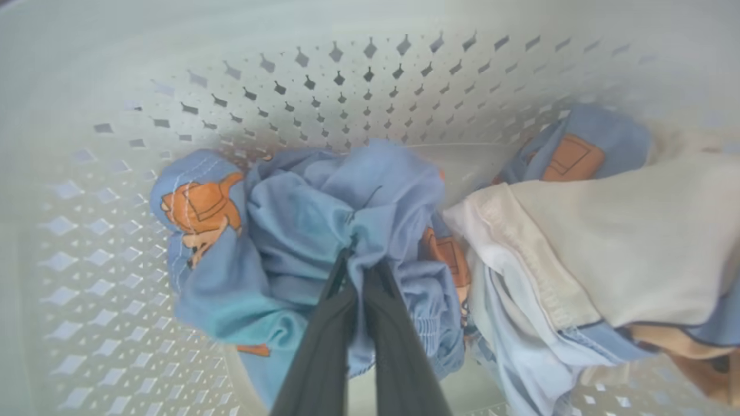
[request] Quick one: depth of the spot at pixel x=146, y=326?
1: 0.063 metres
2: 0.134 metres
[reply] 2
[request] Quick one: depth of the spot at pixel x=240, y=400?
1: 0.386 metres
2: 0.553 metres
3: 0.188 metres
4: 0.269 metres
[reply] 3
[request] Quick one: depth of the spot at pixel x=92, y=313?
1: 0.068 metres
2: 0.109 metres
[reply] 2
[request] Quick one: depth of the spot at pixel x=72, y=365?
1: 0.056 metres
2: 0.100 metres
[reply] 2
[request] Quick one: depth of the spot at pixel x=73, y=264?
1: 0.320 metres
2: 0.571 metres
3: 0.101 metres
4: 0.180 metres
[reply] 3
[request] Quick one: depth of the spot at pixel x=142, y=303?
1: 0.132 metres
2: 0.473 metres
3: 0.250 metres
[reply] 1
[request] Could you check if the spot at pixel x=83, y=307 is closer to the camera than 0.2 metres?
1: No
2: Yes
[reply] 2
